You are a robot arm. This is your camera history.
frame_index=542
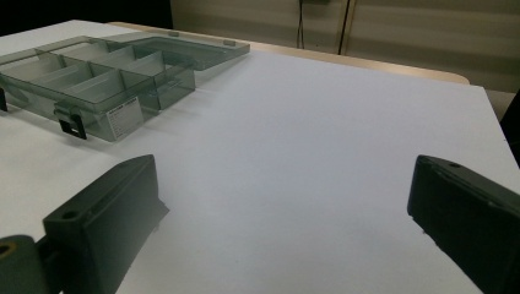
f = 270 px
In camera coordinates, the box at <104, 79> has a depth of 26.4 centimeters.
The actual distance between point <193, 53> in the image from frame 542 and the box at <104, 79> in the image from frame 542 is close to 18.8 centimeters.
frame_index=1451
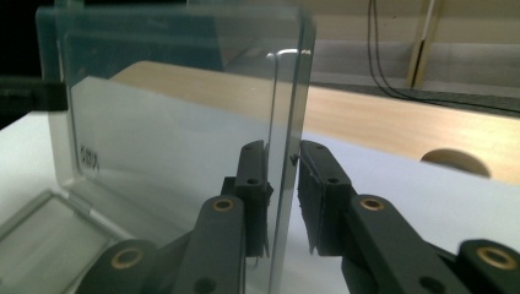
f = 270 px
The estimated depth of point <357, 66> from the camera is 138.2 centimeters.
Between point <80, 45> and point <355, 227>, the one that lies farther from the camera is point <80, 45>.
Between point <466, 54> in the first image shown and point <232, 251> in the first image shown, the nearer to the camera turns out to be point <232, 251> in the first image shown.
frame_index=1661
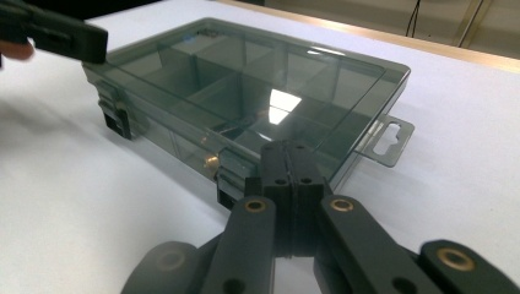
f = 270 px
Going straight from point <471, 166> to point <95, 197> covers 23.7 centimeters.
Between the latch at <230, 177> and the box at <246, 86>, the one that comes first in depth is the latch.
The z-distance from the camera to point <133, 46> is 21.3 centimeters.
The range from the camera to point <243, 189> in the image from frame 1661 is 11.1 centimeters.
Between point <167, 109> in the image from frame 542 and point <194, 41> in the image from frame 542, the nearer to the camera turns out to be point <167, 109> in the image from frame 542.
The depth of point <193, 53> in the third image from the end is 42.6 centimeters.
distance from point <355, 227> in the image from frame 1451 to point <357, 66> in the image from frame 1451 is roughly 147.2 centimeters
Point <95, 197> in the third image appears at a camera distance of 15.8 centimeters.
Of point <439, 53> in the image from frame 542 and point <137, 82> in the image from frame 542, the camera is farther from point <439, 53> in the image from frame 542.
